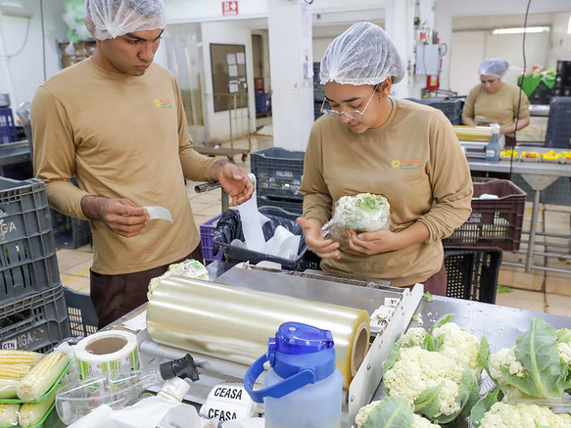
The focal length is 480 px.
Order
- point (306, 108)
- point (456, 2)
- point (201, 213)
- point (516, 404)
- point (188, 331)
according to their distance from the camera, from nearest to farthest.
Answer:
point (516, 404) < point (188, 331) < point (306, 108) < point (201, 213) < point (456, 2)

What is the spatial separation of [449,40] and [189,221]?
9.02 meters

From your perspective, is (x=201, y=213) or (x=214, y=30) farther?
(x=214, y=30)

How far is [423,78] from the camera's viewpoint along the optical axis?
7657 mm

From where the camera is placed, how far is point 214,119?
34.7 ft

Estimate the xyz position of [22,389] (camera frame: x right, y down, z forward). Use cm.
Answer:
(-61, 41, 114)

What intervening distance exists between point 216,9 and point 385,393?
8286mm

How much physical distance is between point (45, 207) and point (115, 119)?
1.47 ft

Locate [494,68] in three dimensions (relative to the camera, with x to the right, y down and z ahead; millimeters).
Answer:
(2325, -1623, 5267)

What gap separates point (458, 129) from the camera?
4362 millimetres

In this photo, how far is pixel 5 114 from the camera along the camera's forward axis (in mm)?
5034

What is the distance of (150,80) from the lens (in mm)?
2122

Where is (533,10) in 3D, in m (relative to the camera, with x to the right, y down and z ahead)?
(4.72, -3.88, 8.99)

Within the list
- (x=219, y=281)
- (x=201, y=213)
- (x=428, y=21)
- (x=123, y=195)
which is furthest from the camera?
(x=428, y=21)

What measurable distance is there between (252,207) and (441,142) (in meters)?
0.93

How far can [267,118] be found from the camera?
1423cm

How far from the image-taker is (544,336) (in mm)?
996

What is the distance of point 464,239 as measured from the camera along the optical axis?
3168 millimetres

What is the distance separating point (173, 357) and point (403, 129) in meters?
1.16

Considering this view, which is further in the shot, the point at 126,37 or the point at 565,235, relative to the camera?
the point at 565,235

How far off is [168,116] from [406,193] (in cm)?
108

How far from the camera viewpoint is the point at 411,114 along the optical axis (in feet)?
6.05
